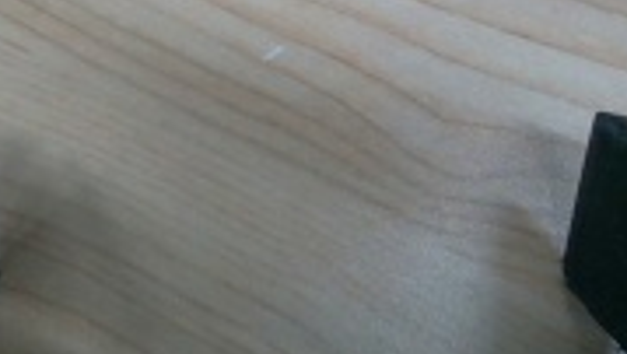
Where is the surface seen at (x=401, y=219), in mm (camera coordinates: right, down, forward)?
(12, 6, 108)

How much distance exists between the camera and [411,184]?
111 mm

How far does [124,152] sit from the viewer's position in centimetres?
10.7

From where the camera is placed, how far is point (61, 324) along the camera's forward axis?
9.7cm

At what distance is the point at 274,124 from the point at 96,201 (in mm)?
28

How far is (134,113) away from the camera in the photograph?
0.110 metres

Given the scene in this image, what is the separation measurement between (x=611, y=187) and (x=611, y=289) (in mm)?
11

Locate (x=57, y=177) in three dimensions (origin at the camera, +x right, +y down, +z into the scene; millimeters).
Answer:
(-36, 0, 105)

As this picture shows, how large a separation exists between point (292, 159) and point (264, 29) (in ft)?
0.075

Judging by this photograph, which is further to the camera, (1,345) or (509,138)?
(509,138)

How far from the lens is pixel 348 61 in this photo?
118mm

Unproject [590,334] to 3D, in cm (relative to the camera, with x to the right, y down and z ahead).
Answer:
(3.5, 2.0, 10.5)

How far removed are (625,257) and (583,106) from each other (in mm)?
39

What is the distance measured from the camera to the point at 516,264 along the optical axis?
0.108 m

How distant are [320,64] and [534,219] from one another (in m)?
0.037

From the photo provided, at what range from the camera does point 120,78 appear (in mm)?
112

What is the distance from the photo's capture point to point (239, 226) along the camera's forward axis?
0.105 m

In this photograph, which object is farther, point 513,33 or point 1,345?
point 513,33

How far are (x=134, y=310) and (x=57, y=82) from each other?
3.7 cm

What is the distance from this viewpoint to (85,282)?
3.90 inches
